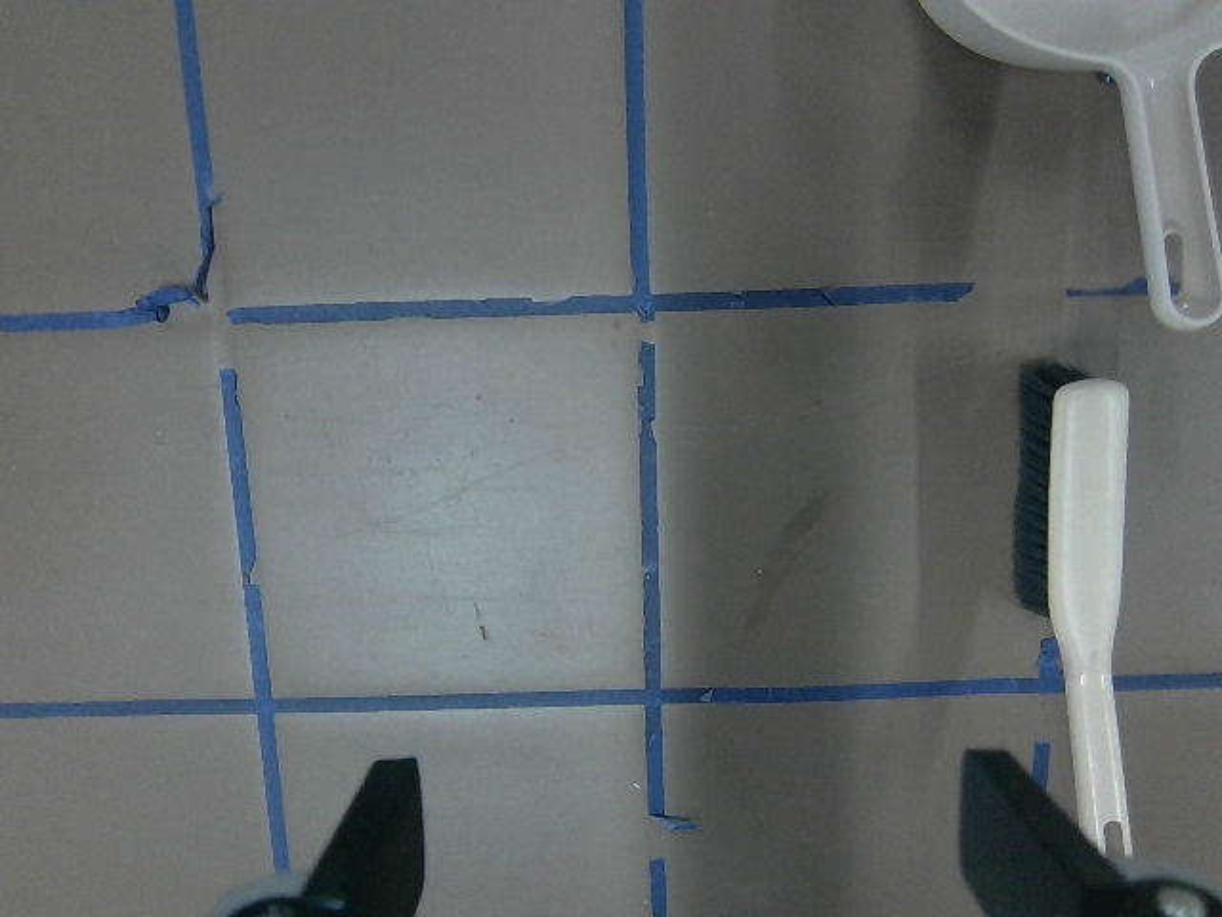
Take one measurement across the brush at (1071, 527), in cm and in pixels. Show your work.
True size ≈ 22.3 cm
Edges: (1070, 367), (1073, 768)
Size in pixels = √((1073 − 1070)² + (768 − 367)²) = 401 px
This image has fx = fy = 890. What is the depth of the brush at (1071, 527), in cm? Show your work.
Depth = focal length × true size ÷ size in pixels = 890 × 22.3 ÷ 401 = 49.5 cm
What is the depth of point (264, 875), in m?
0.567
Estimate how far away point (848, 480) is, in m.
0.518
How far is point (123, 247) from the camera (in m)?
0.494
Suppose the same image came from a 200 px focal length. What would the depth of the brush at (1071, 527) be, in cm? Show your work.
Depth = focal length × true size ÷ size in pixels = 200 × 22.3 ÷ 401 = 11.1 cm
